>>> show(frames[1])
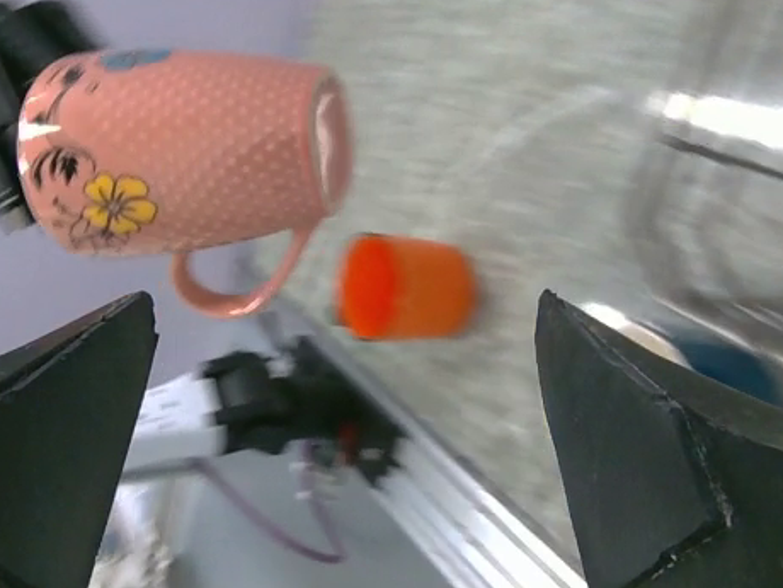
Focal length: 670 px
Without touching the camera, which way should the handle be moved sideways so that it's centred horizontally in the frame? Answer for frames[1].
right

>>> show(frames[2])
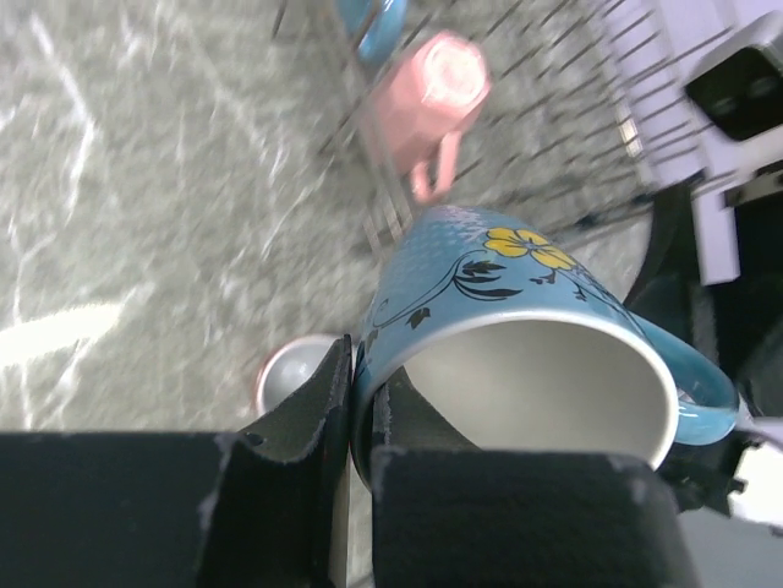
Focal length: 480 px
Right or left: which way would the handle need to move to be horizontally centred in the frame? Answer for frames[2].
left

